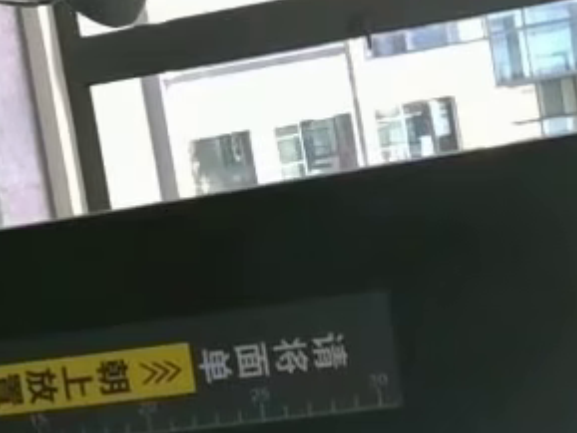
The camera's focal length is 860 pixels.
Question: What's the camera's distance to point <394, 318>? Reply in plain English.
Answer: Around 31.3 cm.

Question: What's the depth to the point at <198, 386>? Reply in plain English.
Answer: The point at <198, 386> sits about 32.8 cm away.

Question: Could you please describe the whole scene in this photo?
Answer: A large dark surface fills the lower part of the photo, with a label carrying Chinese characters, a yellow section and ruler-like markings. Behind it is a dark-framed window, through which a bright, pale building with several windows can be seen. The view is tilted and the writing appears mirrored.

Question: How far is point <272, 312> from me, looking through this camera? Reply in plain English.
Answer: Point <272, 312> sits about 32.0 cm away.

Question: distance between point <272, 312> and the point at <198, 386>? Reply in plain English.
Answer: I get 4.1 cm.

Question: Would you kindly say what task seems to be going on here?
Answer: No clear task is visible.

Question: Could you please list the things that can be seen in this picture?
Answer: A dark surface, a label with yellow and ruler markings, a dark window frame, a pale building outside, and part of a dark rounded object at the top edge.

